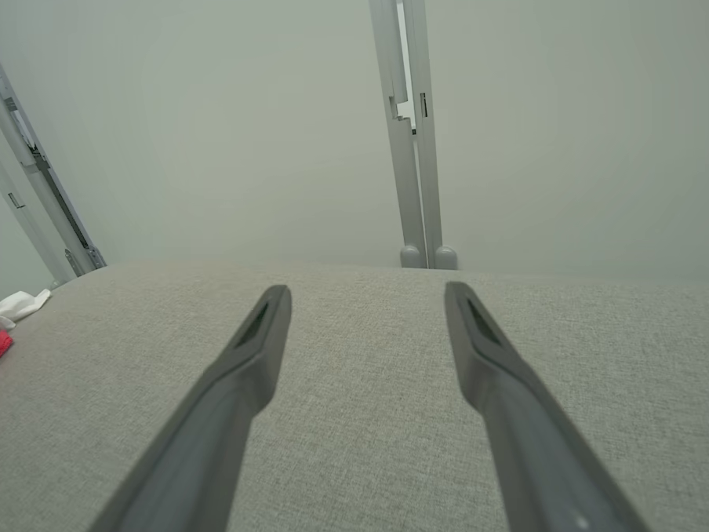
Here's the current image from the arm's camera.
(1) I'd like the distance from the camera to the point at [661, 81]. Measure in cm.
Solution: about 46.8 centimetres
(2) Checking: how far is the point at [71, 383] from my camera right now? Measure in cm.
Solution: about 32.3 centimetres
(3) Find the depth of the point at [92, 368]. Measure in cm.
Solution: about 33.6 centimetres
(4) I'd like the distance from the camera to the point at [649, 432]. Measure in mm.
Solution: about 196 millimetres
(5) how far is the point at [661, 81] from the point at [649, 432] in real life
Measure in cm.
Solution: about 47.5 centimetres
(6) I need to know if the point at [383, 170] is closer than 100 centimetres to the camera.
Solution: yes
